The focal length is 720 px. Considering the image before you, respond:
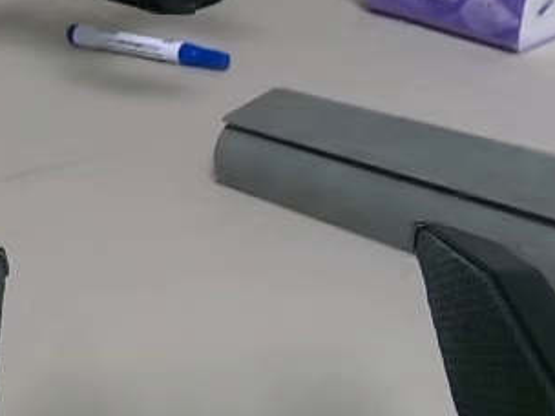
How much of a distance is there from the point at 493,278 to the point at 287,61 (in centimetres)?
35.7

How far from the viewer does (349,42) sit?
18.33 inches

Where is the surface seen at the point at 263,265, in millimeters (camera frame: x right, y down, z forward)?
(-6, 23, 286)

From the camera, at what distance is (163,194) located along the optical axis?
32.9cm

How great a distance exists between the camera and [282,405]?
0.228 metres

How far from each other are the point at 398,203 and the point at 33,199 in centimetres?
16.6

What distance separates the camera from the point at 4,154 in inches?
14.31

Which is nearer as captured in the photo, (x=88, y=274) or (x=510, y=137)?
(x=88, y=274)

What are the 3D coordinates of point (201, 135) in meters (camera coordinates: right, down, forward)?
(-0.040, -0.038, 0.375)

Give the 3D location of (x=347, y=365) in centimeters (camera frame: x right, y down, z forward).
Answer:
(2.3, 5.2, 24.2)

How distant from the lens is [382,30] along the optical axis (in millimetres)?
483

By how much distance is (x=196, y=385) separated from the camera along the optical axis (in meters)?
0.235

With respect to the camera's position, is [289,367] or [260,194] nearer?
[289,367]

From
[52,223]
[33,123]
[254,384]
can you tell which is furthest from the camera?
[33,123]

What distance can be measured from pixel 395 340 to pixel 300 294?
0.127 feet

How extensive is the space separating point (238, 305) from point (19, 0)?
42.5 centimetres

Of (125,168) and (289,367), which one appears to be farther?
(125,168)

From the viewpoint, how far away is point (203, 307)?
0.265 m

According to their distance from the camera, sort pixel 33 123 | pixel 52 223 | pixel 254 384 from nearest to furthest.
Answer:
pixel 254 384
pixel 52 223
pixel 33 123

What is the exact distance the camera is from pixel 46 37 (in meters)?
0.503

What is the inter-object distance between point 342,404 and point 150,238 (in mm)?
114

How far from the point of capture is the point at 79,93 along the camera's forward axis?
421mm

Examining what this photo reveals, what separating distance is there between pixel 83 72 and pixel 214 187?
0.168m
